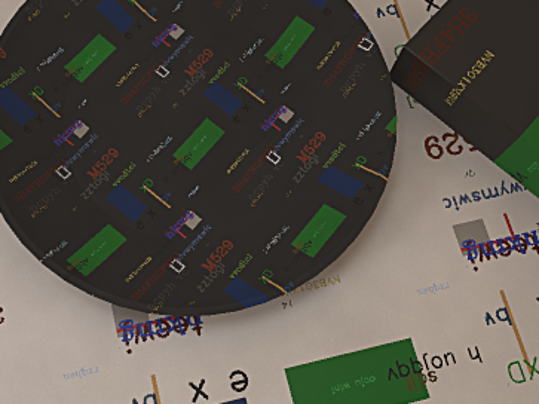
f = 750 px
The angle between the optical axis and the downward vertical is 19 degrees.
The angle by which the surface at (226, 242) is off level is 18 degrees.
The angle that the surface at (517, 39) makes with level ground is 0 degrees.
